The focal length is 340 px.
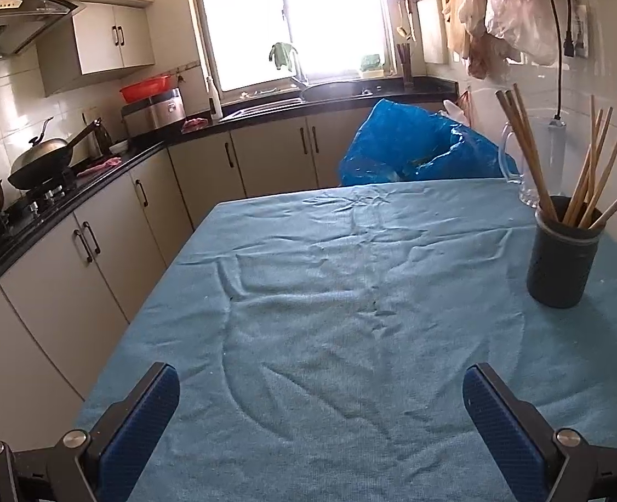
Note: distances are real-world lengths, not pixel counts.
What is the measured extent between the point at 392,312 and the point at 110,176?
122.8cm

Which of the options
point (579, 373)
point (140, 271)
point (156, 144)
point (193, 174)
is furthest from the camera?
point (193, 174)

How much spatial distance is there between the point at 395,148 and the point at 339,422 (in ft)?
2.525

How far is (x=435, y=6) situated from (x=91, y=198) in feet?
5.495

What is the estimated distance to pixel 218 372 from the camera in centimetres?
30.5

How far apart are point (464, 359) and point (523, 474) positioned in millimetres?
232

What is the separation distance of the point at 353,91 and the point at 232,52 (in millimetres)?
976

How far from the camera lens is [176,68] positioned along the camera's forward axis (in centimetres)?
182.9

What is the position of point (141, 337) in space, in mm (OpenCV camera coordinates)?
(-204, 102, 364)

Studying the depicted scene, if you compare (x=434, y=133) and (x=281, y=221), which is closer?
(x=281, y=221)

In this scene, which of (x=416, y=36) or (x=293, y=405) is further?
(x=416, y=36)

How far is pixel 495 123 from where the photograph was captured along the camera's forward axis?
38.82 inches

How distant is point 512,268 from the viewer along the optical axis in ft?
1.195

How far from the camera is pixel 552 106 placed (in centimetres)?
61.6

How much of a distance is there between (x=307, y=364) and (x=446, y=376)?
128mm

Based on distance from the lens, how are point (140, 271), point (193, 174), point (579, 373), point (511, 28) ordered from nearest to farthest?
1. point (579, 373)
2. point (511, 28)
3. point (140, 271)
4. point (193, 174)

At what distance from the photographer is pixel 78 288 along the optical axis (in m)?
0.927

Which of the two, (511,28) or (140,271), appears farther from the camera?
(140,271)

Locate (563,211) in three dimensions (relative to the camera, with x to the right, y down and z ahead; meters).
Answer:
(0.282, -0.048, 0.294)

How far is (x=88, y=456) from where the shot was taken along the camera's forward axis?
58 millimetres

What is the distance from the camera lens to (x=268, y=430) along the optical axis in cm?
24.3

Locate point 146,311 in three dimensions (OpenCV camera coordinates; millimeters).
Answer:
(-218, 79, 408)

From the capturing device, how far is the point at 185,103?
194.5 centimetres
